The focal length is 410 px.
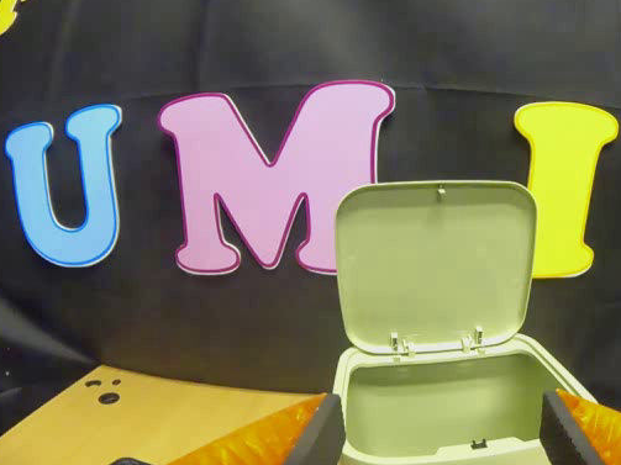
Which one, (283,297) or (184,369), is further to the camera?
(184,369)

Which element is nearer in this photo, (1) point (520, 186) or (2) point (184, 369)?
(1) point (520, 186)

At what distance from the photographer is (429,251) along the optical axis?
13.45 inches

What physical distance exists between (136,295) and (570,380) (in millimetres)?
687

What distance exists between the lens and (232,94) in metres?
0.525

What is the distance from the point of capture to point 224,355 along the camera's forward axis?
2.364 feet

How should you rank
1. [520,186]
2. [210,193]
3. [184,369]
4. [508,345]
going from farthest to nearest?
[184,369] → [210,193] → [508,345] → [520,186]

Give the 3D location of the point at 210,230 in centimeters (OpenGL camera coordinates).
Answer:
(-15.4, 0.4, -59.4)

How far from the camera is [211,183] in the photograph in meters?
0.567

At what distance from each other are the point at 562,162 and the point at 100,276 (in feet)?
2.654

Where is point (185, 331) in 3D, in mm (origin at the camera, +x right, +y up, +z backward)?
(-246, -202, -706)

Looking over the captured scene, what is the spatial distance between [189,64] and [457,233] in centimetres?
46.2

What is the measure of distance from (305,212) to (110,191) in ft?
1.094

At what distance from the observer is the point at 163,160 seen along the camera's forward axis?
1.862 feet

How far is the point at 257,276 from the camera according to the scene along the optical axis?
0.615 m

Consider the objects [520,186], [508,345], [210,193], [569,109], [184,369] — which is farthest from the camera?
[184,369]

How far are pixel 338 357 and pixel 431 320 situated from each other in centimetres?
34.5

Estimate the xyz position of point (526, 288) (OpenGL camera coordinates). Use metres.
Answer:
(0.203, -0.062, -0.334)

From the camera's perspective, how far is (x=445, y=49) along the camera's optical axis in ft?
1.510

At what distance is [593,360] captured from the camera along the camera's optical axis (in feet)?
1.816

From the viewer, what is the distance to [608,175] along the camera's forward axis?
0.455m

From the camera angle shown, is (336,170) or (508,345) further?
(336,170)

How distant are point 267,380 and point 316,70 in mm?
622
